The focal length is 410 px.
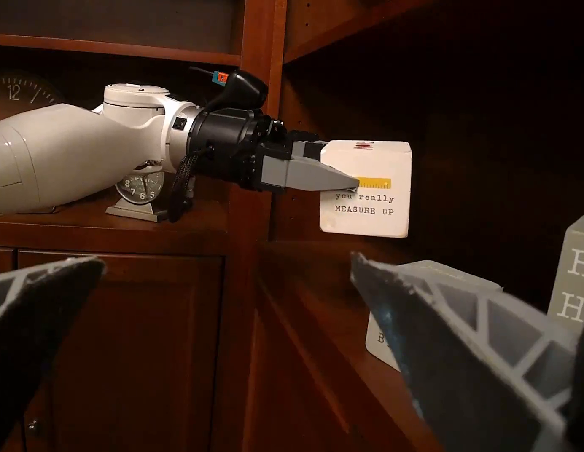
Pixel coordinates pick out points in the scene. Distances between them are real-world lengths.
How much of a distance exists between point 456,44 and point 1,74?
69.6 centimetres

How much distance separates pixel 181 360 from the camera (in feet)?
2.41

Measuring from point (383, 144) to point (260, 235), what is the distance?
0.35 m

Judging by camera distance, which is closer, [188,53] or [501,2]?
[501,2]

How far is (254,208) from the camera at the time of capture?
0.66 meters

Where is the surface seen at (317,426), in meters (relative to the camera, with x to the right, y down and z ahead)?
(0.026, 0.187, 0.400)

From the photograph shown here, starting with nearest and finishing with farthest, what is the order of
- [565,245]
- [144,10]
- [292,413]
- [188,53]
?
1. [565,245]
2. [292,413]
3. [188,53]
4. [144,10]

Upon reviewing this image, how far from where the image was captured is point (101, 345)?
68.8 centimetres

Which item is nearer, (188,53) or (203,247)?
(188,53)

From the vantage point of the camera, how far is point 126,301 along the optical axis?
0.68 meters

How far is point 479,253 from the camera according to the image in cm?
62.3

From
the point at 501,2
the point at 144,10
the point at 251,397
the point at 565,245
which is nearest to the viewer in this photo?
the point at 565,245

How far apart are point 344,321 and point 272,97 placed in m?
0.35

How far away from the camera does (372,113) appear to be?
691 millimetres

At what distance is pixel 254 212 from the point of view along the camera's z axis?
2.175 feet

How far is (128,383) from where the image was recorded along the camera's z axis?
720 millimetres

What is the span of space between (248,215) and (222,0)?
1.625 ft

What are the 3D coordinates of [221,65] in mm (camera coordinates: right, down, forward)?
(-110, -261, 638)

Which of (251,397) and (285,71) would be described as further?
(251,397)

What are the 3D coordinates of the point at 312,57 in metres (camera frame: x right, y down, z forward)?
(0.032, -0.220, 0.523)

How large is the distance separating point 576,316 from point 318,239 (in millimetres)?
519

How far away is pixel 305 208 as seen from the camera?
0.70m

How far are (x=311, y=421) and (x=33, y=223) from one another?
50.1 cm
